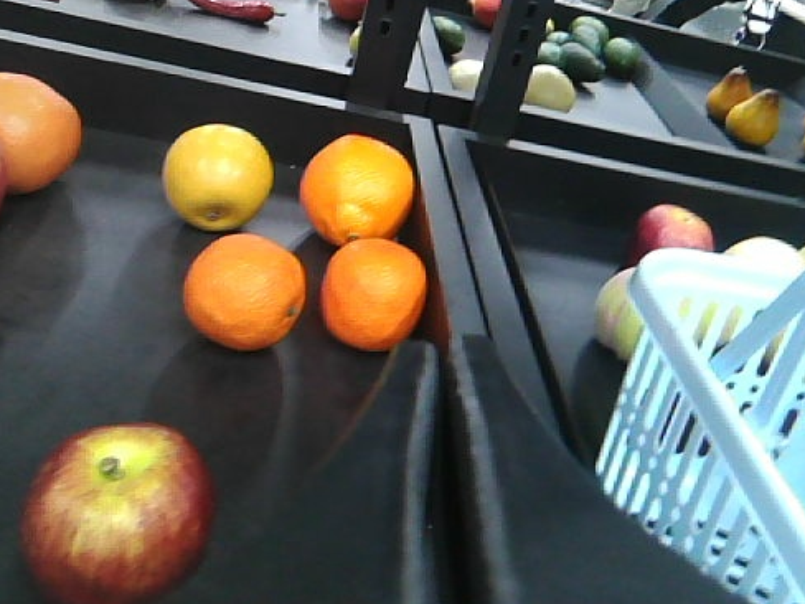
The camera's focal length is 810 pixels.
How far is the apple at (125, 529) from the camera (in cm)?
32.9
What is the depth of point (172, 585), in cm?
32.5
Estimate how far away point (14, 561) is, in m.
0.36
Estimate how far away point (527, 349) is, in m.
0.50
